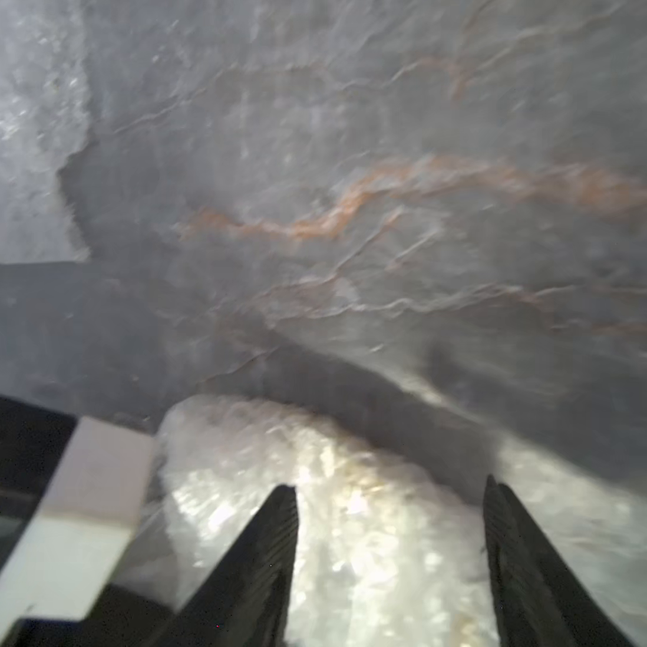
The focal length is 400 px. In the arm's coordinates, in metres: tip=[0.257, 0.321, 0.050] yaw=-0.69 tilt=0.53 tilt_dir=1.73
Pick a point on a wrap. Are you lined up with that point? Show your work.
Wrap: at (390, 489)
Where the gripper would land: (431, 441)
Gap right in the image ≈ -0.010 m
Gap up in the image ≈ -0.012 m
Image right, in the arm's axes = (cos(yaw), sin(yaw)) = (cos(-0.69), sin(-0.69)) = (0.771, -0.637)
Image up, in the arm's axes = (-sin(yaw), cos(yaw)) = (0.637, 0.771)
Move = gap right × image right + gap up × image up = -0.010 × (0.771, -0.637) + (-0.012) × (0.637, 0.771) = (-0.015, -0.003) m
New position = tip + move = (0.257, 0.321) + (-0.015, -0.003) = (0.242, 0.318) m
Length of the move = √((-0.015)² + (-0.003)²) = 0.015 m
Lined up (within 0.02 m)? 0.015 < 0.02, so yes
